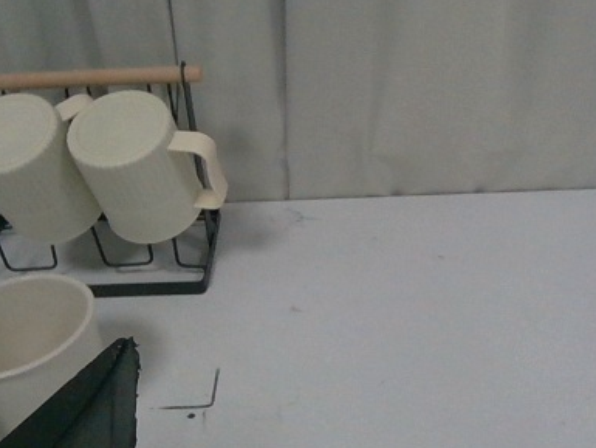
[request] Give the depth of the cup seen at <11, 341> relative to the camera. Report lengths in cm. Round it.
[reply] approximately 42 cm
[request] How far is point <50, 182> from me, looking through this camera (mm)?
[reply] approximately 444 mm
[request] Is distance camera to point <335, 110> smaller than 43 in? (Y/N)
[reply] Y
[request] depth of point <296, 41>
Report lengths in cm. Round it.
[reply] approximately 53 cm
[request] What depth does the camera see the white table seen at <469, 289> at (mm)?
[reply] approximately 520 mm
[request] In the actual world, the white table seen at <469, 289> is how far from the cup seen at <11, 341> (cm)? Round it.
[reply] approximately 35 cm
